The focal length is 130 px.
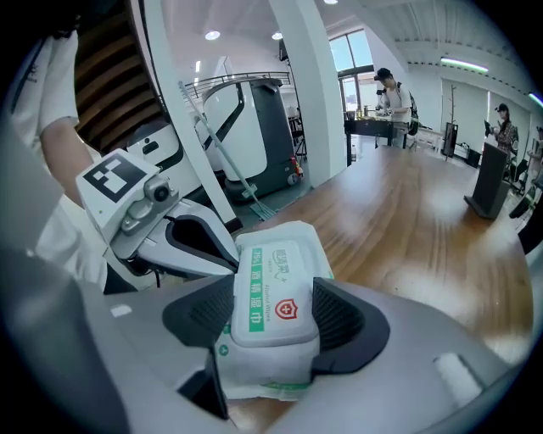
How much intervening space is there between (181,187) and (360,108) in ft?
6.954

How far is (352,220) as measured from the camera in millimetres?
203

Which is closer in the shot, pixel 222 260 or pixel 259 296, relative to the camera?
pixel 259 296

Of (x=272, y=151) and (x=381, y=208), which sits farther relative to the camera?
(x=272, y=151)

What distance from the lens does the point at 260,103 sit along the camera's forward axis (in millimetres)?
830

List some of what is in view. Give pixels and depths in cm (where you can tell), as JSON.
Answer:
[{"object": "flat white plastic lid", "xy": [273, 280], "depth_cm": 9.8}, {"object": "white soft-film wet wipes pack", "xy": [263, 373]}]

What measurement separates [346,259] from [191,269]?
0.602 feet

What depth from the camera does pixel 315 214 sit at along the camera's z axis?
0.238 m

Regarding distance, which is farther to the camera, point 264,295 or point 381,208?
point 381,208

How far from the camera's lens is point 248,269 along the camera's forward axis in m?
0.116

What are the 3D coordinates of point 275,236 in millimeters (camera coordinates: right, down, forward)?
(2, 27, 158)

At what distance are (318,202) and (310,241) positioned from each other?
15.0cm

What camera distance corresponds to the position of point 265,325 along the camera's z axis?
7.1 cm

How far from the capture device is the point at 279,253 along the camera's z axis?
0.128 metres

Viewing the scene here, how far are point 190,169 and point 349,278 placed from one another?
53.68 inches

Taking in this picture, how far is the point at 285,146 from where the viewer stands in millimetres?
1083

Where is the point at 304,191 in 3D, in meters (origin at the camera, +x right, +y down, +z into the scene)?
(0.295, -0.219, 1.216)

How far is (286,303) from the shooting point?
0.083 metres
